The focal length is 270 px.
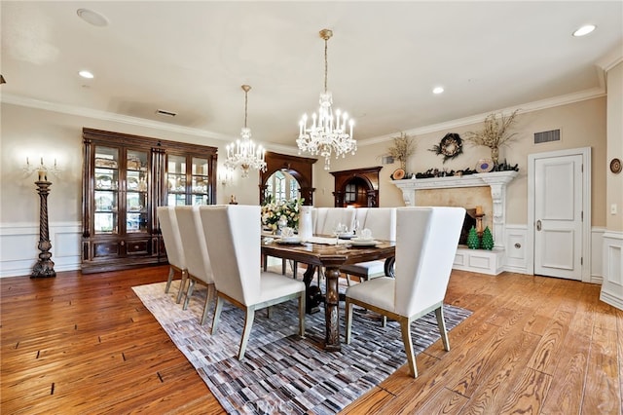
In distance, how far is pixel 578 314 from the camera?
2742 millimetres

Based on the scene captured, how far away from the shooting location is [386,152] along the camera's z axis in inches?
250

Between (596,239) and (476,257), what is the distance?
4.92 feet

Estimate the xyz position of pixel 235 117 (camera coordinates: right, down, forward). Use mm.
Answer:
(-1399, -1649, 5020)

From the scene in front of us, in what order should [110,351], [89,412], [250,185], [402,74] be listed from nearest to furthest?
[89,412], [110,351], [402,74], [250,185]

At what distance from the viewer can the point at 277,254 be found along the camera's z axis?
90.0 inches

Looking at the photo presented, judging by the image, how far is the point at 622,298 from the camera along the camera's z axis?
286 centimetres

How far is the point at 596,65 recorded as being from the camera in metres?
3.22

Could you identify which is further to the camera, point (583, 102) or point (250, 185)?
point (250, 185)

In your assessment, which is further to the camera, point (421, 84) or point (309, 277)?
point (421, 84)

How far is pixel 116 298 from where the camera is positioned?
3174mm

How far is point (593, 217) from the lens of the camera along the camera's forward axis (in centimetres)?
390

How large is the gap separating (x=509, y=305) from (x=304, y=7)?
142 inches

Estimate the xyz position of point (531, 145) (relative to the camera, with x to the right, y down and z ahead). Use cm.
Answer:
(355, -100, 441)

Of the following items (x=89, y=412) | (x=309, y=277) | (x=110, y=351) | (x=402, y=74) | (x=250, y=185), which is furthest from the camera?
(x=250, y=185)

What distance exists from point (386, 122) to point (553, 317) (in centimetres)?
392

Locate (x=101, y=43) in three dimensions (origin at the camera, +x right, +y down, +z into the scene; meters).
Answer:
(-2.11, -1.65, 2.76)

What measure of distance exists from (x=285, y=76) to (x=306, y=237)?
2.08 metres

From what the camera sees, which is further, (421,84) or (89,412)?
(421,84)

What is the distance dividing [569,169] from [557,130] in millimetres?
646

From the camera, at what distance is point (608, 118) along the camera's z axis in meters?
3.19

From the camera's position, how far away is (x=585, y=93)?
392cm

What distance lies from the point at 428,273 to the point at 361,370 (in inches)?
30.1
